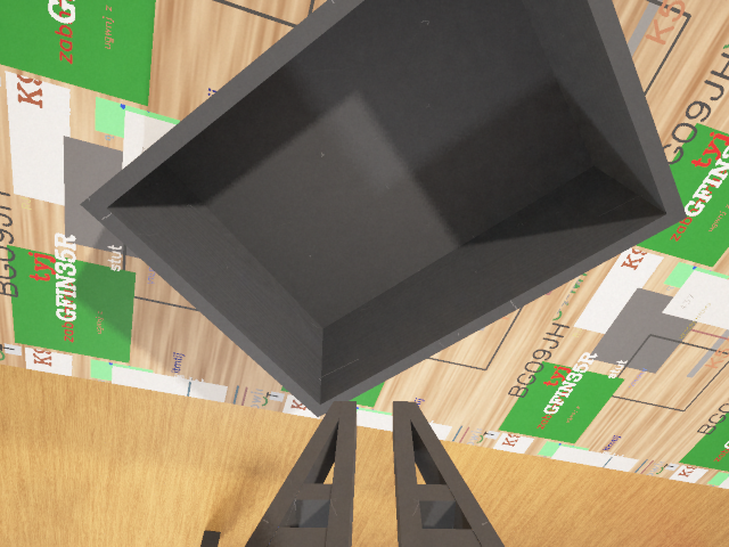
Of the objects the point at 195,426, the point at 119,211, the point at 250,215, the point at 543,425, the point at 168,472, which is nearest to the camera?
the point at 119,211

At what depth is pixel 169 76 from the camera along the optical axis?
21.0 centimetres

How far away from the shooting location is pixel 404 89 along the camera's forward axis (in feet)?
0.71

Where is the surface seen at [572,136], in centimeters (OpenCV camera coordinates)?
(10.3, -6.8, 23.1)

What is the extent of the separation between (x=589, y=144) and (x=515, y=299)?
88mm

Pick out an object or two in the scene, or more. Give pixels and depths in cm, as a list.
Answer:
- bin [398, 182]: 23.9 cm

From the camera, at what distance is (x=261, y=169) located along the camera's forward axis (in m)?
0.23

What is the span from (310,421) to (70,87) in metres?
1.20

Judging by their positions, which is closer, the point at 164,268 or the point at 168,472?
the point at 164,268

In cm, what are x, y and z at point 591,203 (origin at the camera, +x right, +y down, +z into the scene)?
(10.7, -3.3, 21.9)

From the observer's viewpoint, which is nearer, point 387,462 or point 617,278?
point 617,278

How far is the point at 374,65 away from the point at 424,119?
34mm

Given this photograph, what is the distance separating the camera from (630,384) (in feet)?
1.07

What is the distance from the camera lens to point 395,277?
26.8 centimetres

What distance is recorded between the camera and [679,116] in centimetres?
23.2

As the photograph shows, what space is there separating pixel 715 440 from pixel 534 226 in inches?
10.94

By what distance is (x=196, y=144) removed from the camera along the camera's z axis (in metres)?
0.22

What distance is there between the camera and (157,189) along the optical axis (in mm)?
209
